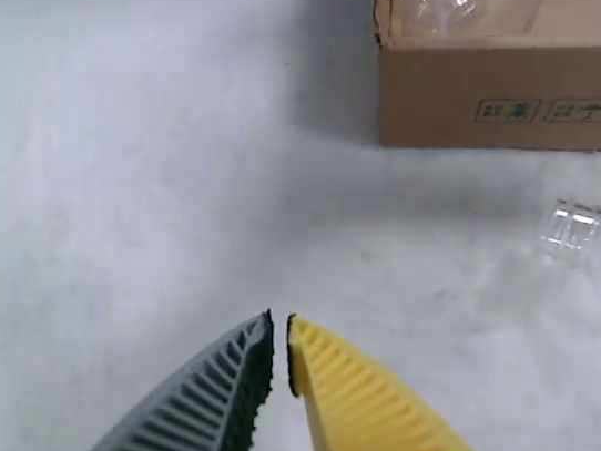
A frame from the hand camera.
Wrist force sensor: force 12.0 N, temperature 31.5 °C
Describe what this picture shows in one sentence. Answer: A gripper with one dark finger and one yellow finger hovers over a pale surface, with part of a cardboard box at the upper right and a small clear object near the right edge.
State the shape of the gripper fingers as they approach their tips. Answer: Tapered to a point
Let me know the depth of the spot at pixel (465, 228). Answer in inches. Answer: Around 7.1 inches
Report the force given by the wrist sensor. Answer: 12.0 N
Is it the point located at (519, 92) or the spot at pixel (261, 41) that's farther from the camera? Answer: The spot at pixel (261, 41)
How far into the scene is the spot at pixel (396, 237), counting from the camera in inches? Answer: Around 7.1 inches
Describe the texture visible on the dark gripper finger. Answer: It has a row of parallel ridges along it.
